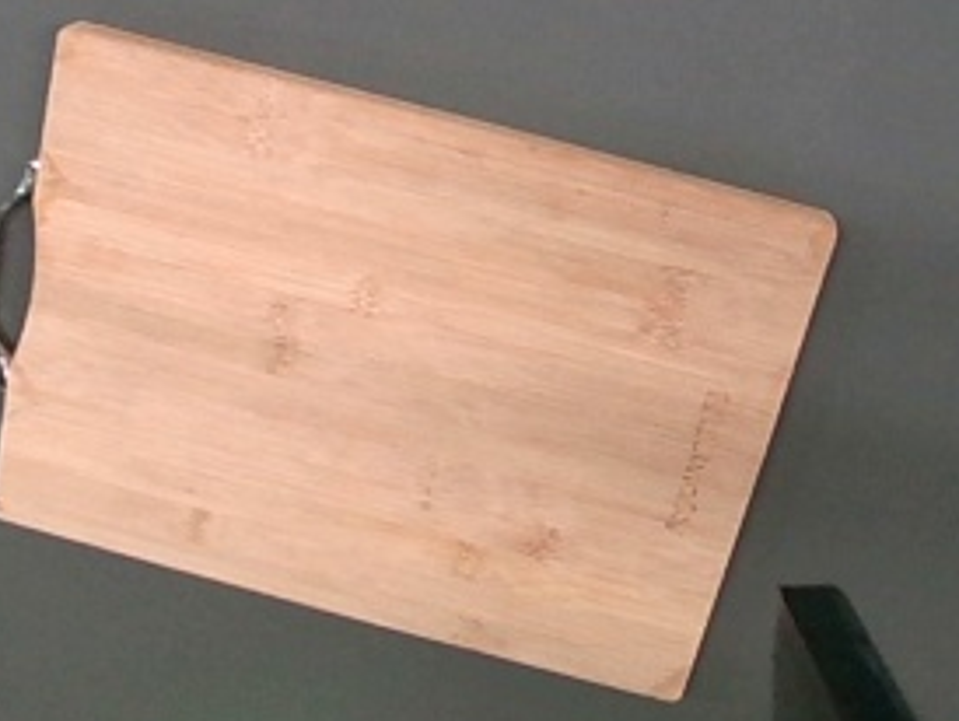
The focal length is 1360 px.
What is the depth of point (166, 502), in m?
0.617
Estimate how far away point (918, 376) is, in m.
0.574
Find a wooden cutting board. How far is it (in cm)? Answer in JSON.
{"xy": [393, 362], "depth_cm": 58.5}
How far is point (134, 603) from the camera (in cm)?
64.3
